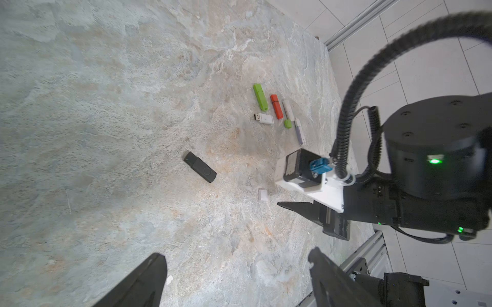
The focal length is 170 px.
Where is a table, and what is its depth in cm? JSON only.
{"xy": [236, 220], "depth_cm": 27.7}
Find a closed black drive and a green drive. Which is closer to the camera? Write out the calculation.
Closed black drive: pixel (200, 166), depth ≈ 25.2 cm
Green drive: pixel (260, 96), depth ≈ 36.7 cm
Comparison: 25.2 < 36.7
Answer: closed black drive
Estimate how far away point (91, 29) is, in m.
0.209
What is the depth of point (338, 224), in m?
0.225
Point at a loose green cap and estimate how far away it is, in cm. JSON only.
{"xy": [287, 123], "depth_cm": 40.7}
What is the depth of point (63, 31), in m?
0.192
